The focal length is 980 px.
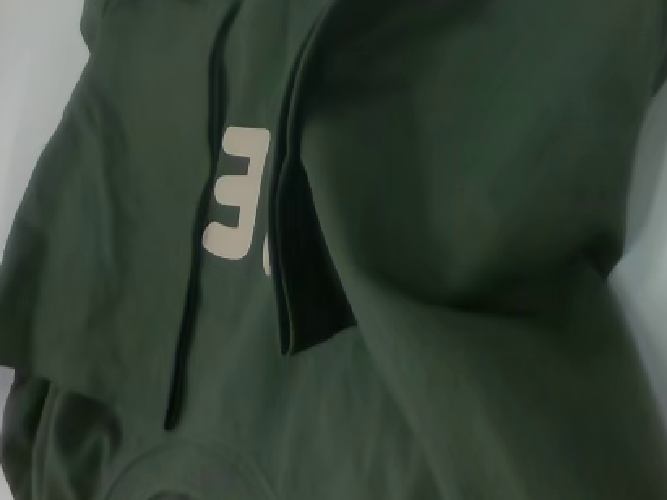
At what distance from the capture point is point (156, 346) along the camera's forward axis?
414 mm

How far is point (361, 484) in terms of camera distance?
0.974ft

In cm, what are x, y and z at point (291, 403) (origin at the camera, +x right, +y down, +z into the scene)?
(-1.4, 5.2, 33.4)

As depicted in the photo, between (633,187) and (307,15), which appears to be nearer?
(633,187)

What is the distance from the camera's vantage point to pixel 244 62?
1.314ft

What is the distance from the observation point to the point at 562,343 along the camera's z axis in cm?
24.4

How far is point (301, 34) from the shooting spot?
37.6 centimetres

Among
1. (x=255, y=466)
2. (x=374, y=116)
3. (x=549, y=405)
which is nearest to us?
(x=549, y=405)

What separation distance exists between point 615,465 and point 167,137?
0.267m

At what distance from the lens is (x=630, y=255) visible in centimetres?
24.0

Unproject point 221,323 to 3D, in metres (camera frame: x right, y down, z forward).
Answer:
(-0.043, 0.029, 0.384)

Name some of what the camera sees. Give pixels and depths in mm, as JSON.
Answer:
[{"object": "shirt", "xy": [486, 132], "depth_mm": 265}]

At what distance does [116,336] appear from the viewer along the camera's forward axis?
1.435ft

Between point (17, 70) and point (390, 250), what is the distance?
464 mm

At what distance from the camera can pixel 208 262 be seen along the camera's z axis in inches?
15.82

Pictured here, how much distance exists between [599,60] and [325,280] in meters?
0.111

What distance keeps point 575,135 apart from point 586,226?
0.075 ft
